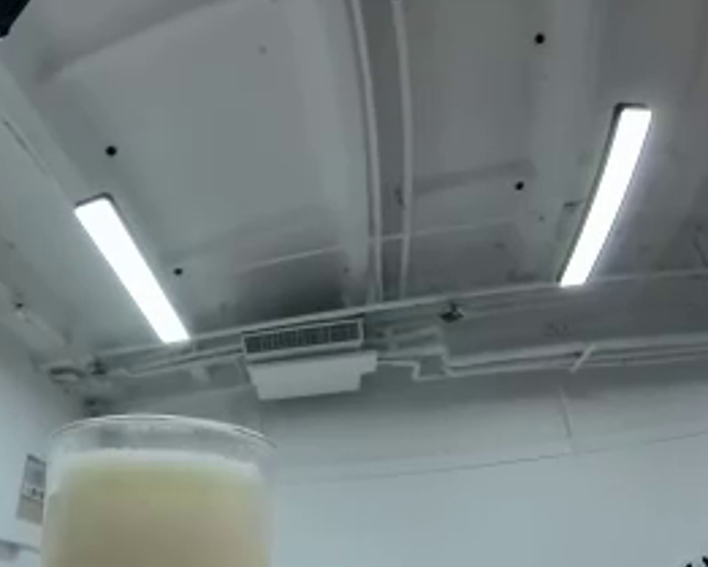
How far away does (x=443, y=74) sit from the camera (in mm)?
2633

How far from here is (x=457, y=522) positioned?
3062 millimetres

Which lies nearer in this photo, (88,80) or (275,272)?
(88,80)

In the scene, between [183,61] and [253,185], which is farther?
[253,185]

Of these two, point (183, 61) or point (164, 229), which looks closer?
point (183, 61)

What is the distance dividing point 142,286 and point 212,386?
5.643 feet

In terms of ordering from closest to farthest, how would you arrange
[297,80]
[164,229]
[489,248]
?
[297,80]
[164,229]
[489,248]

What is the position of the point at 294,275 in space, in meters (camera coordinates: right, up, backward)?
(-0.448, 0.070, -3.301)

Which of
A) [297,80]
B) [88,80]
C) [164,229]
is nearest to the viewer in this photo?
[88,80]

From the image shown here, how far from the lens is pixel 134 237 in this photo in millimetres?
2006

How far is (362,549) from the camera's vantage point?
9.385 feet

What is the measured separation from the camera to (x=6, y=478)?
194.2cm

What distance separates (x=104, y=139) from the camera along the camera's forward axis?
2120 mm

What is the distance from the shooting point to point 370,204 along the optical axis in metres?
2.945

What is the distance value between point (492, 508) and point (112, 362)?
3.414 meters

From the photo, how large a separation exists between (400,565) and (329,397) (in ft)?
5.008

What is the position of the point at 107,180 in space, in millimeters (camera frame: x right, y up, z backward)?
(-1425, 729, -2283)

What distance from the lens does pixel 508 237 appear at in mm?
3731

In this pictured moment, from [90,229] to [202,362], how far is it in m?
1.696

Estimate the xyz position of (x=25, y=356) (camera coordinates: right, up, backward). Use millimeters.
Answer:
(-2578, -460, -2550)

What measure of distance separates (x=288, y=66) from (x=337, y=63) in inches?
9.83

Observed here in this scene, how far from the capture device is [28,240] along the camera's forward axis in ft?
7.289

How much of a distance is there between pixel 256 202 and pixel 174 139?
676 mm
